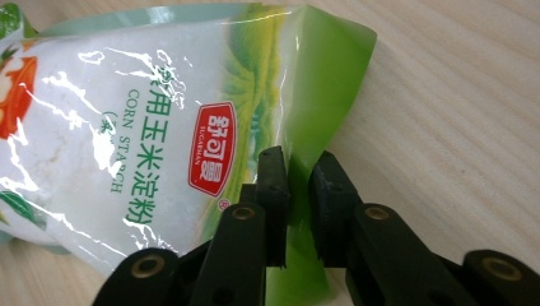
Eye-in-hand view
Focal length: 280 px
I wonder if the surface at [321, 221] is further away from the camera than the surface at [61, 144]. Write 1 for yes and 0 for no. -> 0
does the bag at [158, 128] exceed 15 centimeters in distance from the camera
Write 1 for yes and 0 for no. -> 0
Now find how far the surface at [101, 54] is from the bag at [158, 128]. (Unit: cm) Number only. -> 4.4
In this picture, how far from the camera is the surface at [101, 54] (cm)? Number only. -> 11.9
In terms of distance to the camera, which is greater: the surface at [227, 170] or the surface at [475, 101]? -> surface at [475, 101]
